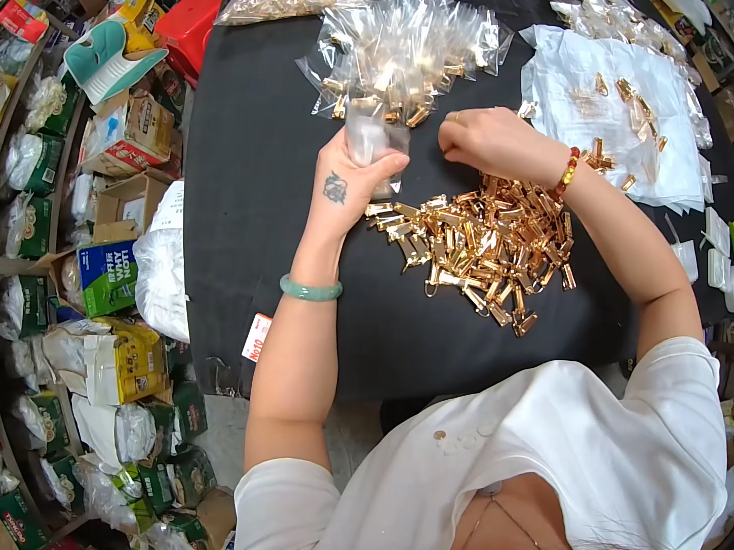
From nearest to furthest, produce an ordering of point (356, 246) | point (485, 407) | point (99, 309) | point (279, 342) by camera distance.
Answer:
1. point (485, 407)
2. point (279, 342)
3. point (356, 246)
4. point (99, 309)

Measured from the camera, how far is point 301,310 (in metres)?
0.28

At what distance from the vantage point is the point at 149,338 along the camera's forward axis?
800 millimetres

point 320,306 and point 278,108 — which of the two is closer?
point 320,306

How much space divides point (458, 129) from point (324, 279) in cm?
19.2

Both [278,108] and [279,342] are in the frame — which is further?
[278,108]

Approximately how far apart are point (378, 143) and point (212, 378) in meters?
0.33

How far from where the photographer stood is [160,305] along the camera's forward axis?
385mm

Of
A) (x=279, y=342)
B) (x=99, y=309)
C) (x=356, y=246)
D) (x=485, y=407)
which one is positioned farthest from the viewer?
(x=99, y=309)

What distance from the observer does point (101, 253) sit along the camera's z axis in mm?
681

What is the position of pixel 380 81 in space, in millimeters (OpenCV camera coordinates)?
(21, -240, 331)

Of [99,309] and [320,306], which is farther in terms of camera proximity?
[99,309]

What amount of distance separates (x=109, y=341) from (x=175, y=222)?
55.4cm

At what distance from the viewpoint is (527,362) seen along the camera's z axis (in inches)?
12.31

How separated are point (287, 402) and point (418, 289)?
176mm

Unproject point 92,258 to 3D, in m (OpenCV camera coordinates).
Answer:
(-0.811, -0.058, 0.655)

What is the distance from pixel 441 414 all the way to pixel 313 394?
118mm

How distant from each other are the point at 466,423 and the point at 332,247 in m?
0.19

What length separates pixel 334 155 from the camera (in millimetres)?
267

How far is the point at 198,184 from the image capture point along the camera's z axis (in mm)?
343

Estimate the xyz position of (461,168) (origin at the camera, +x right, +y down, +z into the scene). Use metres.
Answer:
(0.118, -0.131, 0.357)

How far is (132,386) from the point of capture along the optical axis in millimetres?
676

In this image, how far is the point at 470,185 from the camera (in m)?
0.36
